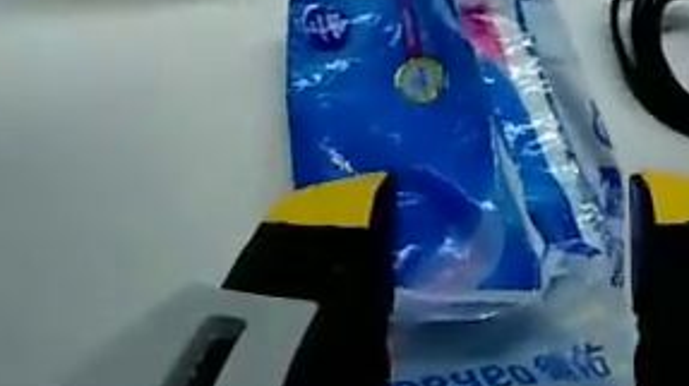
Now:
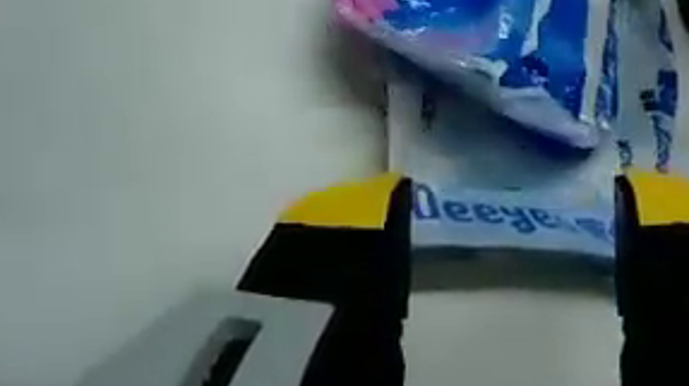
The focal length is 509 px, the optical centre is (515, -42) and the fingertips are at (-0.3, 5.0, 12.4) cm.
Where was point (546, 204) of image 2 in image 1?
[501, 358]
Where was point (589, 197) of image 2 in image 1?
[548, 333]
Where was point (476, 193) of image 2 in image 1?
[427, 366]
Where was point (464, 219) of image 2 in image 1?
out of view
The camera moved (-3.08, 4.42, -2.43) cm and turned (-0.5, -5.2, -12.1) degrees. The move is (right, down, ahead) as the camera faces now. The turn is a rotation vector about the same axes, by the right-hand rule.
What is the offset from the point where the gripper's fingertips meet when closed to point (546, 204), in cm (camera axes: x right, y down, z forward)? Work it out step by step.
Same point in image 1: (501, 358)
Lens distortion: too large to triangulate
Depth by eye ≈ 15.6 cm
Right of the camera ≈ 1.0 cm
Down from the camera ≈ 8.3 cm
Offset = (right, down, depth) - fingertips = (1.0, 8.3, 15.6) - (-0.3, 5.0, 12.4) = (1.3, 3.3, 3.2) cm
Between the fingers? no
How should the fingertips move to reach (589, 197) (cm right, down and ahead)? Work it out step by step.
Same point in image 1: (548, 333)
Lens distortion: too large to triangulate
Depth by eye ≈ 16.8 cm
Right of the camera ≈ 2.7 cm
Down from the camera ≈ 8.6 cm
Offset = (right, down, depth) - fingertips = (2.7, 8.6, 16.8) - (-0.3, 5.0, 12.4) = (3.0, 3.6, 4.4) cm
Between the fingers? no
